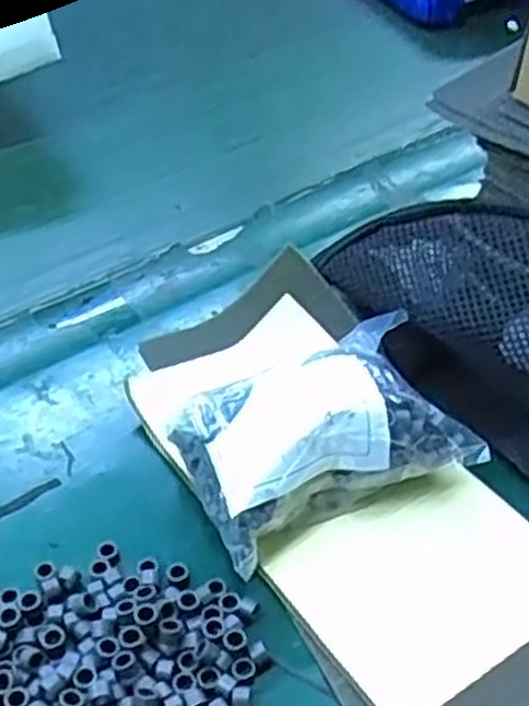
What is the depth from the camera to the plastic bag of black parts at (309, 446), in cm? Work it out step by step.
Edges: (233, 569), (486, 443)
Physical size across the view ≈ 14.1 cm
Apparent size = √((486 − 233)² + (569 − 443)²) = 283 px
Focal length ≈ 860 px
Depth = focal length × physical size ÷ apparent size = 860 × 14.1 ÷ 283 = 42.8 cm
